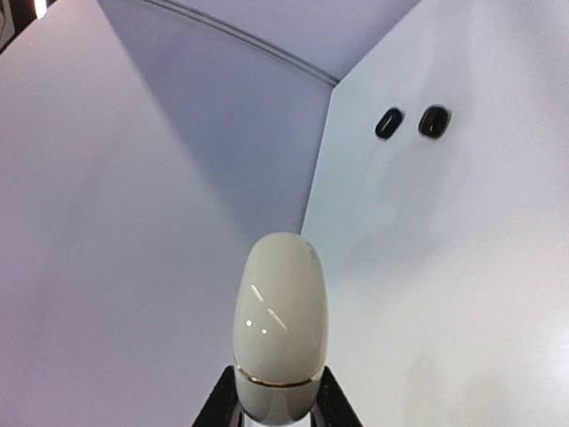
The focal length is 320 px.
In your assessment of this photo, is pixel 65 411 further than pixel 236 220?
No

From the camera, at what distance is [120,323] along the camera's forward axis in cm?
55.5

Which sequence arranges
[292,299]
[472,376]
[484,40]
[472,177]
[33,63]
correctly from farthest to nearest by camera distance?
[33,63] → [484,40] → [472,177] → [472,376] → [292,299]

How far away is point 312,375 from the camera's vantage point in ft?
0.224

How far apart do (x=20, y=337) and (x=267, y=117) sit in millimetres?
798

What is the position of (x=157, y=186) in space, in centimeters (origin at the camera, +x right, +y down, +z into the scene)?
(-27.8, -6.0, 67.0)

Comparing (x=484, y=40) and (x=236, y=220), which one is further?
(x=236, y=220)

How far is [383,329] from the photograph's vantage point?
40.0 cm

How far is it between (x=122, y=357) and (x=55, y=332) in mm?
145

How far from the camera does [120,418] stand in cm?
49.1

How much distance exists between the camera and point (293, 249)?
83mm

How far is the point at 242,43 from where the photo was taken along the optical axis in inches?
35.67

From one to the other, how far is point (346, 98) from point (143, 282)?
68.7 centimetres

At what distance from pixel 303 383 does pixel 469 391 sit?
285 mm

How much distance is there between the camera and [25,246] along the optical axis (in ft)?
1.656

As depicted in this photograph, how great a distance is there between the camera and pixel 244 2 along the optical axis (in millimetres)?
790

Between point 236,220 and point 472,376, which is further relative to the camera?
point 236,220

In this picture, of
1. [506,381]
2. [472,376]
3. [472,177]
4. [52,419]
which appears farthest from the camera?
[52,419]

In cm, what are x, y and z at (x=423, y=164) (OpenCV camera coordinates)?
(20.9, -7.4, 45.2)

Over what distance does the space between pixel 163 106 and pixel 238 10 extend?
383mm

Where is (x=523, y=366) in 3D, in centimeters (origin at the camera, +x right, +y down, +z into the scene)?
(21.1, 13.4, 20.8)

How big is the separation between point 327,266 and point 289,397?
1.814 feet

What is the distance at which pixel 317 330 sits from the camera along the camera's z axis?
0.070m
